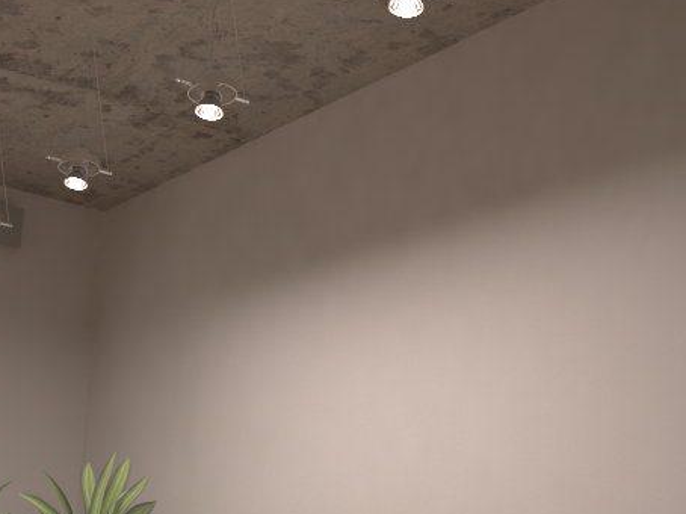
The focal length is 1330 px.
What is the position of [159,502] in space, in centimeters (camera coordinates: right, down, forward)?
(-72, 96, 513)

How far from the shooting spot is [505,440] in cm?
364

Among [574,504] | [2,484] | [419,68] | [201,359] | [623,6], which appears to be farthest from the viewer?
[2,484]

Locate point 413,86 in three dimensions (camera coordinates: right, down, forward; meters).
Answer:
(0.22, -0.54, 4.33)

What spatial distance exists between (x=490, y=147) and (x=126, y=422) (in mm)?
2268

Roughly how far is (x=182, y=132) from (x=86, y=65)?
0.64 m

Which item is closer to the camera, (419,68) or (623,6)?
(623,6)

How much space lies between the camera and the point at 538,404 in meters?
3.57

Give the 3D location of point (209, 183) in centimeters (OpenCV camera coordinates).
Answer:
(-53, -29, 532)

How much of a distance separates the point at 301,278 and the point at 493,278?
99 cm

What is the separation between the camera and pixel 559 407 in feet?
11.5

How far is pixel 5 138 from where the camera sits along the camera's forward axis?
17.1ft

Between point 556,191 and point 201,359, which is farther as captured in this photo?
point 201,359

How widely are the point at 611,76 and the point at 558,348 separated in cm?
73

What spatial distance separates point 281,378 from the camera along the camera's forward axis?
4.60 meters

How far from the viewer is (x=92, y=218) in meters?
6.04

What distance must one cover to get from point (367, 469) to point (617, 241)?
3.70 ft

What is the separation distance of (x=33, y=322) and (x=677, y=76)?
3284 millimetres

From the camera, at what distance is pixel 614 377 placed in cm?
337

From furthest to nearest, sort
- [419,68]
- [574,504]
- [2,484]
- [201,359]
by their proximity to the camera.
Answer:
[2,484] → [201,359] → [419,68] → [574,504]

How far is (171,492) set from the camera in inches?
199

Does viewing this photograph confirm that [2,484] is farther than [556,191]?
Yes

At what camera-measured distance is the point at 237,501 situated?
15.3ft
